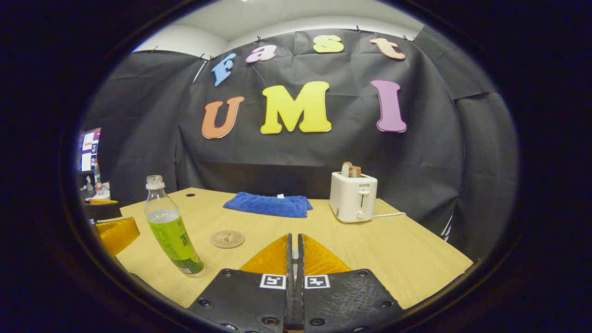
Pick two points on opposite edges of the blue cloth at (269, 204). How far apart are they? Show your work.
Real span ~ 36.4 cm
Endpoints: (226, 202), (312, 207)
Span in pixels = sqrt((312 - 226)**2 + (207 - 202)**2) = 86 px
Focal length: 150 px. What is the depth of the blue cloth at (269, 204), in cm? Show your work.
Depth = focal length * real span / span in pixels = 150 * 36.4 / 86 = 63.5 cm
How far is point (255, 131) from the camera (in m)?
0.80
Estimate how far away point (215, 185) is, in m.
0.94
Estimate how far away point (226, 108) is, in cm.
84.8
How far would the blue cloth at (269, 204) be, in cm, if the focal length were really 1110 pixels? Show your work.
Depth = focal length * real span / span in pixels = 1110 * 36.4 / 86 = 469.8 cm
